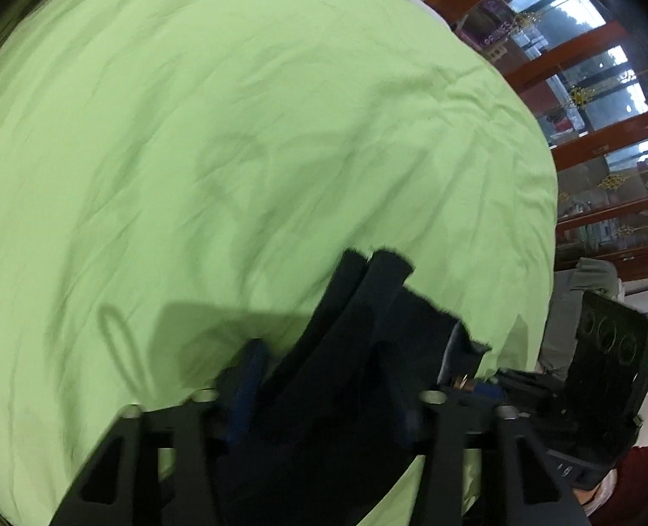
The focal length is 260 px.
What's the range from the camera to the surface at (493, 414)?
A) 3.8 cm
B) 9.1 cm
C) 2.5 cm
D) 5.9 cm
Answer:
D)
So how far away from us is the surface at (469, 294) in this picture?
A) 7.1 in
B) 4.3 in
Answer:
A)
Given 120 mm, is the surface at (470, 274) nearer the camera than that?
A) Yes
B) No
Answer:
B)
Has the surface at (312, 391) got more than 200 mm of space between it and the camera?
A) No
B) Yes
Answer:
A)
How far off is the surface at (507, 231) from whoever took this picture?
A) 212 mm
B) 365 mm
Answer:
A)
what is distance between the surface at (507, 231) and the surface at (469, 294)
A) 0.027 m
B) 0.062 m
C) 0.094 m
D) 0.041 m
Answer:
C)
